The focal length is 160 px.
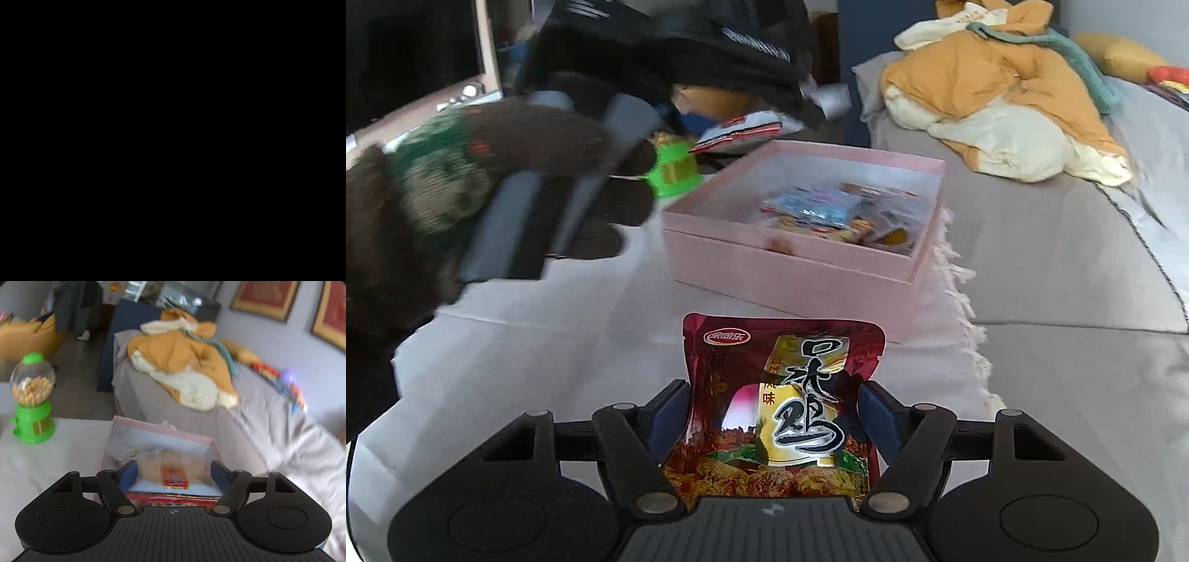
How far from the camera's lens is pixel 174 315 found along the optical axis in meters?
1.11

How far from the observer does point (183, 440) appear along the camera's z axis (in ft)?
0.98

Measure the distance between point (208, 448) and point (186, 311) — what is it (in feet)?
4.89

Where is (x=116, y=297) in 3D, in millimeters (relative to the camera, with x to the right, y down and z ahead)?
(-1461, -3216, 2988)

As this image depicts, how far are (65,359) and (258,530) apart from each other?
2397 mm

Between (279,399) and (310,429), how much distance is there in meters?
0.25

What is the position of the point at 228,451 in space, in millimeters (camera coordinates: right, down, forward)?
(205, 103, 577)

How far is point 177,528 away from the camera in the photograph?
0.05 metres

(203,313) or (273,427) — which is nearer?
(273,427)

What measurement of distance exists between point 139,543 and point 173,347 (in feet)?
2.92

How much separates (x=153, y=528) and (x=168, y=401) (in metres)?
0.66

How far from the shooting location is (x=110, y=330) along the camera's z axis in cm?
110.8

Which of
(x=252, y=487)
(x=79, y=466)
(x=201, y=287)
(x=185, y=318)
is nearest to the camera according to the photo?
(x=252, y=487)

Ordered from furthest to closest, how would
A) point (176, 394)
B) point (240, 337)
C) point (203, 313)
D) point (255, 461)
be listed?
point (203, 313)
point (240, 337)
point (176, 394)
point (255, 461)

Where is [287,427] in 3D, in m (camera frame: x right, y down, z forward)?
(0.573, 0.019, 0.667)

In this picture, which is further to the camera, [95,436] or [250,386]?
[250,386]

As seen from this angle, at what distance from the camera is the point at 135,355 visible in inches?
33.45

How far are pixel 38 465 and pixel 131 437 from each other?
16.9cm

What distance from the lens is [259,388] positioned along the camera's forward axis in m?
0.83

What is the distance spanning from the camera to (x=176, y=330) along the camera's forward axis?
2.938 ft

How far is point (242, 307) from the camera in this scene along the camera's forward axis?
113.0 centimetres

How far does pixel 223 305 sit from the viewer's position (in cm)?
132.7
